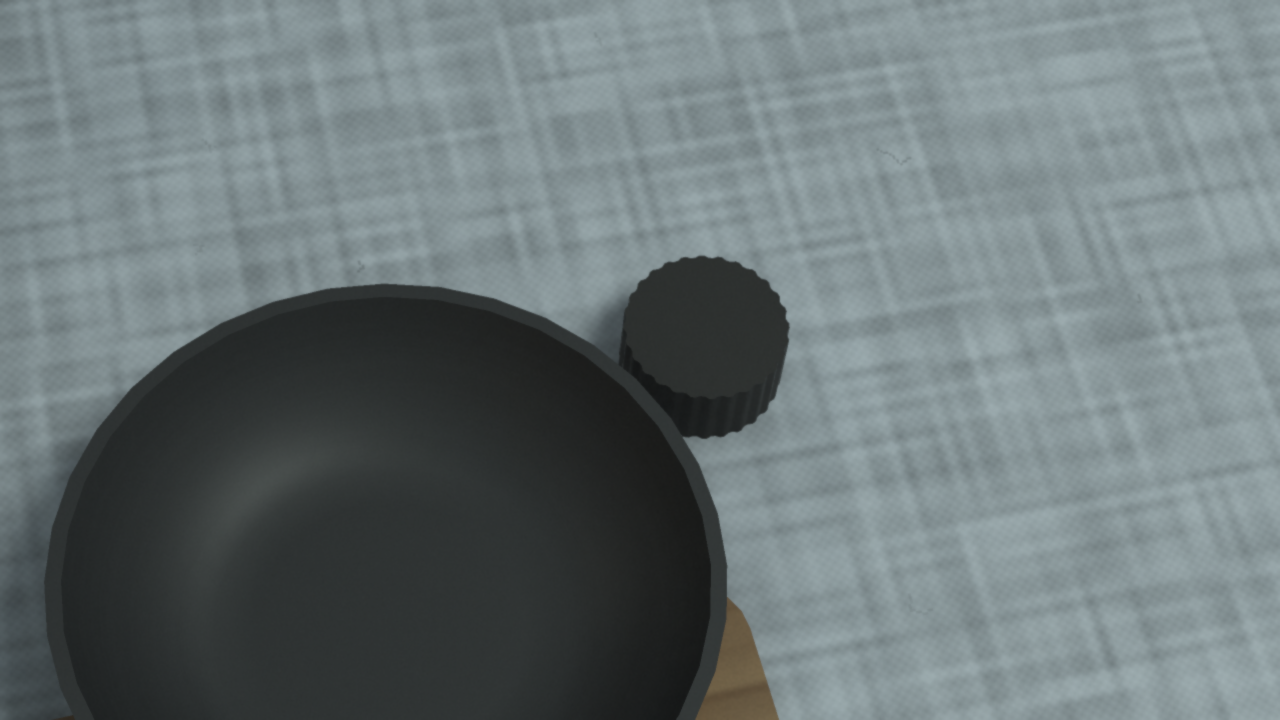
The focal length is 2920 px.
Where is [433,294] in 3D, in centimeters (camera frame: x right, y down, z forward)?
(-4.0, -1.3, 56.3)

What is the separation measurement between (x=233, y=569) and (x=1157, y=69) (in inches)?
9.14

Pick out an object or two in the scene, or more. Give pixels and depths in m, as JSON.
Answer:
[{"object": "cap", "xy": [706, 343], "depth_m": 0.576}]

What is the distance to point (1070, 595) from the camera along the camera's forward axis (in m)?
0.572

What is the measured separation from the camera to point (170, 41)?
62.4cm

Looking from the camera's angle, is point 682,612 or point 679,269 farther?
point 679,269

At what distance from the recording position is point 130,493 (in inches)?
21.51

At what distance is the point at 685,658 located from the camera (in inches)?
20.98

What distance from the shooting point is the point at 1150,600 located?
573 mm

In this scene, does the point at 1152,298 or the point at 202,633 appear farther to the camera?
the point at 1152,298

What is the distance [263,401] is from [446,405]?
1.39 inches

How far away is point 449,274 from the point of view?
1.966 feet

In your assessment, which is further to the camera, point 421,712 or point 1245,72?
point 1245,72

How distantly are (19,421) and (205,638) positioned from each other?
0.064 metres

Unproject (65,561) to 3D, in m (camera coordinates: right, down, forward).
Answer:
(-0.104, 0.037, 0.529)

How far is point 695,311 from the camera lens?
580 millimetres

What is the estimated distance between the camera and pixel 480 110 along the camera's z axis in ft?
2.035

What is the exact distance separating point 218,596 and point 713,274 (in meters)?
0.117
